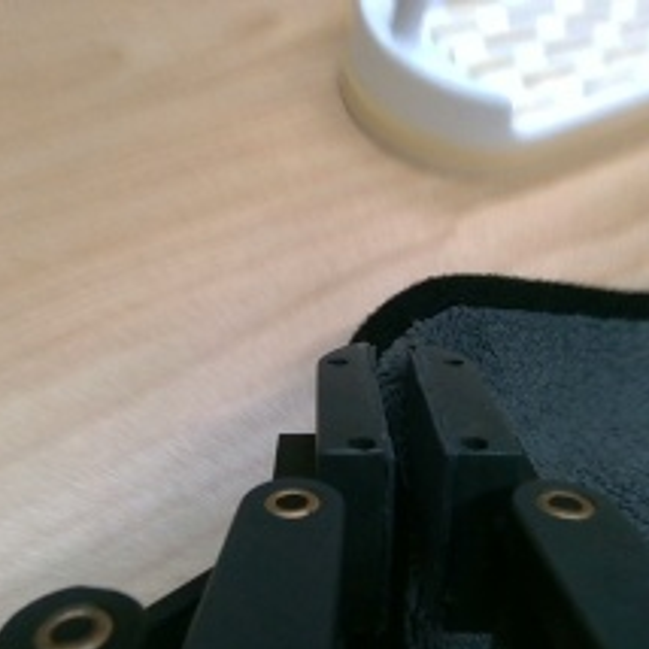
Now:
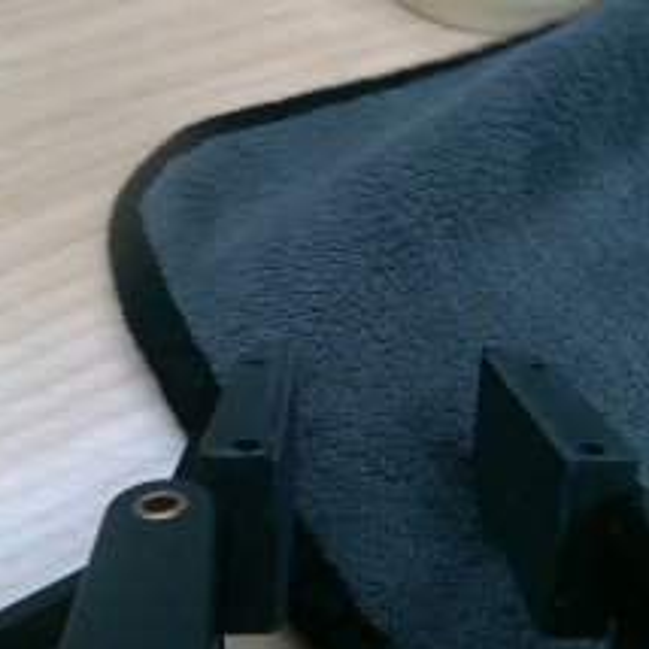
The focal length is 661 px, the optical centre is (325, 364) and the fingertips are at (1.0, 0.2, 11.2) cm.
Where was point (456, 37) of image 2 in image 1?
[429, 182]
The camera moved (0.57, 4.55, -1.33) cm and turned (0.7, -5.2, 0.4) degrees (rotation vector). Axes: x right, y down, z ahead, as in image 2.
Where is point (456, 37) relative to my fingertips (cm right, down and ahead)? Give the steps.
Match in image 1: (429, 182)
Lens distortion: small
Corrected for the turn = (429, 182) rotated by (-0.7, 5.2, -0.4) degrees = (490, 186)
Shift in y = 186 − 37 = 149 px
Pixels from centre = 186 − 364 = -178 px
Depth = (focal length × move down − pixels from centre × move ahead) ÷ shift = (661 × 4.55 − (-178) × (-1.33)) ÷ 149 = (3007.55 − 236.74) ÷ 149 = 2770.81 ÷ 149 = 18.6 cm
Right of the camera = (x − centre x) × depth ÷ focal length = (456 − 325) × 18.6 ÷ 661 = 3.7 cm
Down from the camera = (y − centre y) × depth ÷ focal length = (37 − 364) × 18.6 ÷ 661 = -9.2 cm
From the fingertips = (right, down, depth) − fingertips = (3.7, -9.2, 18.6) − (1.0, 0.2, 11.2) = (2.7, -9.4, 7.4) cm
Between the fingers? no
